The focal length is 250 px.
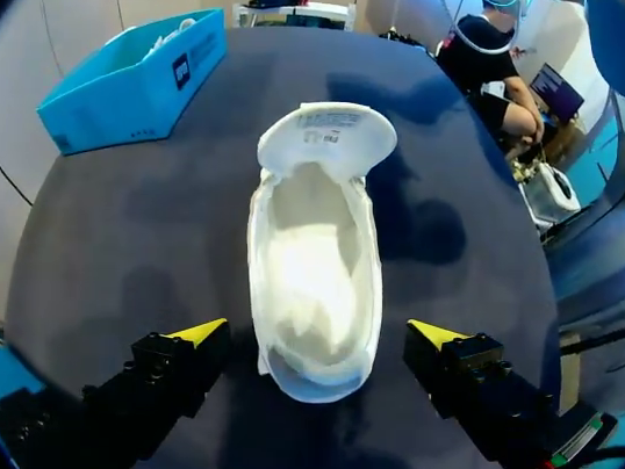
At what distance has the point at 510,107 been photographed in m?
0.700

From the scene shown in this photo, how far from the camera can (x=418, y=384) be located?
200 mm

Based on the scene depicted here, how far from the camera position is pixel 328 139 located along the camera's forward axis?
13.2 cm

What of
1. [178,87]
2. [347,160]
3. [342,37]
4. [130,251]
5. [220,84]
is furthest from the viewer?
[342,37]

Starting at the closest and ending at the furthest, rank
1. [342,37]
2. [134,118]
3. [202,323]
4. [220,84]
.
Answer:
[202,323], [134,118], [220,84], [342,37]

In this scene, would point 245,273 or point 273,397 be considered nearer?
point 273,397

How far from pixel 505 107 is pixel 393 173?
0.961 meters

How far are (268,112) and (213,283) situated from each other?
28.2cm

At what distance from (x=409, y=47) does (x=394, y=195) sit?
76.2 cm

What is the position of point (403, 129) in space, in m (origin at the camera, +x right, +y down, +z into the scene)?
(0.156, -0.181, 0.375)

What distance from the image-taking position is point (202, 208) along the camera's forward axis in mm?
268

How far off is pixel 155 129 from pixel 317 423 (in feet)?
1.425

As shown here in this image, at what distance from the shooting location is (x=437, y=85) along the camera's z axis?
0.500m

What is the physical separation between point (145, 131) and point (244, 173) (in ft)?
0.646

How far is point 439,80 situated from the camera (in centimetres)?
52.0

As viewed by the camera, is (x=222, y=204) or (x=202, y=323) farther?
(x=222, y=204)

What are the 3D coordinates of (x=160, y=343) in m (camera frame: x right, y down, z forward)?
(-0.053, 0.038, 0.068)

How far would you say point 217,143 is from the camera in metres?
0.319

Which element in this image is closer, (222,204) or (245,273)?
(245,273)

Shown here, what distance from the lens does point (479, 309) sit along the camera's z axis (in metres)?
0.240

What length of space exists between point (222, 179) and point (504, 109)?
115.5cm

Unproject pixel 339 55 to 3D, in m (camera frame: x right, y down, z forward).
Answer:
(0.067, -0.465, 0.511)

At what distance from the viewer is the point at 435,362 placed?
0.228 feet
